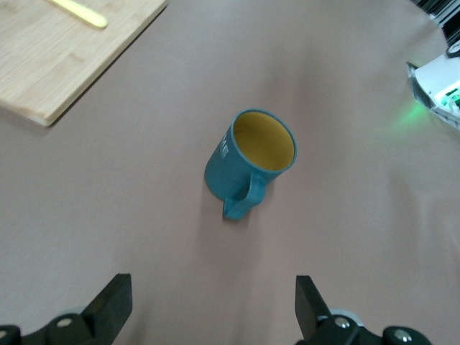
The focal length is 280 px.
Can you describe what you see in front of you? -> A blue mug with a yellow inside stands on a smooth, pale brownish surface, with part of a wooden board and a yellow object at the top left. A white device with a green glow is at the right edge. My two black gripper fingers show at the bottom.
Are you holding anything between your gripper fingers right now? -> No, there is nothing between my gripper fingers.
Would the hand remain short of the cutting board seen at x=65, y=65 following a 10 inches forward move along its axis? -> no
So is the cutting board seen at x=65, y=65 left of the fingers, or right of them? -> left
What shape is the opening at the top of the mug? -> The mug's opening is round.
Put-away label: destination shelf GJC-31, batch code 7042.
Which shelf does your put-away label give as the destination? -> The label gives shelf GJC-31 as the destination.
